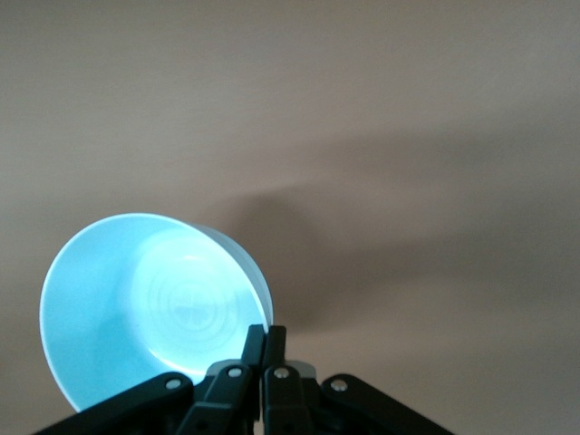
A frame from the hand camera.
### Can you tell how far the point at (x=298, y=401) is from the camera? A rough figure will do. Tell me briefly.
About 4 inches from the camera.

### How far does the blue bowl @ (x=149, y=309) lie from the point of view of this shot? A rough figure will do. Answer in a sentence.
The camera is 8 inches from the blue bowl @ (x=149, y=309).

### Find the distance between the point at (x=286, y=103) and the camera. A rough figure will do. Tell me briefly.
10 inches or so.

